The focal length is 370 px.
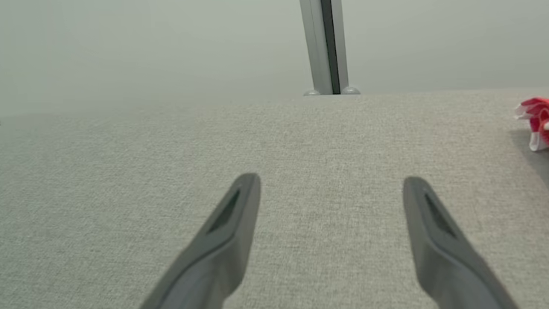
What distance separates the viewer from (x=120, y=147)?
1.271ft

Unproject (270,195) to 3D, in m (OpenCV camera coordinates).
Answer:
(-0.003, 0.029, 0.265)

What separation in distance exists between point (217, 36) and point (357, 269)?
62.2cm

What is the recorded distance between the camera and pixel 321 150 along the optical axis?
304mm

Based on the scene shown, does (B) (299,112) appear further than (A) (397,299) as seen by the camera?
Yes

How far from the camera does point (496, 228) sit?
7.60 inches

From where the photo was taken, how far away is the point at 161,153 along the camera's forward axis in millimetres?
356

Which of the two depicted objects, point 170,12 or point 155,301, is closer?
point 155,301

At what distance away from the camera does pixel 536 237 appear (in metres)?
0.182

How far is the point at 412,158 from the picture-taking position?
0.873ft

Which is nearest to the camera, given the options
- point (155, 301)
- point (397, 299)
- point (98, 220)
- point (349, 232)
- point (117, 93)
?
point (155, 301)

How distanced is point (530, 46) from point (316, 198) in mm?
560

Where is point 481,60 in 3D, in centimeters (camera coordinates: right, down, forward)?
(36.8, -17.0, 60.6)

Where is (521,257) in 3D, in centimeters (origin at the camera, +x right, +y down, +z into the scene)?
(13.1, 5.5, 17.4)

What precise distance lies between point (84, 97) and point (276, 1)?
1.681 feet

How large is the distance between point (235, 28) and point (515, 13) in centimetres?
49.1

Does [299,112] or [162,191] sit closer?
[162,191]

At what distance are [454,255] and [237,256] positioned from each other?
0.048 m

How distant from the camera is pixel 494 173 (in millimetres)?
234

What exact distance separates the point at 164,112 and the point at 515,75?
0.584 metres

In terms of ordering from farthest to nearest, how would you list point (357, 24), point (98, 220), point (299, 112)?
point (357, 24), point (299, 112), point (98, 220)

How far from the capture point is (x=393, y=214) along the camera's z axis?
22.2 centimetres

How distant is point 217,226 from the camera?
0.295ft
